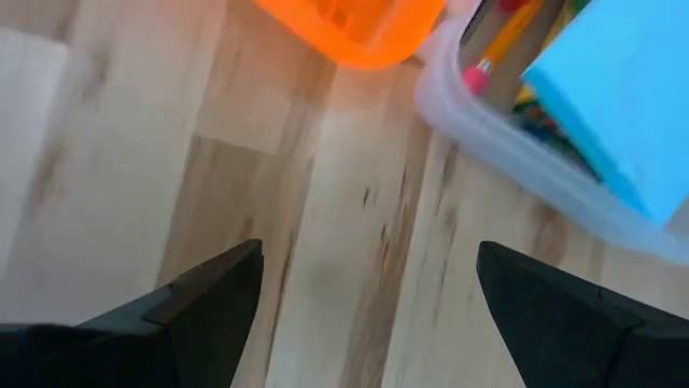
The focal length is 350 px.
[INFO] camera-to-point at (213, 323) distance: 7 centimetres
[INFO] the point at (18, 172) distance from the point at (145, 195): 4 centimetres
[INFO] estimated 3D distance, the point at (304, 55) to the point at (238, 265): 9 centimetres
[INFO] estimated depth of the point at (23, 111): 11 centimetres
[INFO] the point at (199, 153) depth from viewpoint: 12 centimetres
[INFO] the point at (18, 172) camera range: 11 centimetres
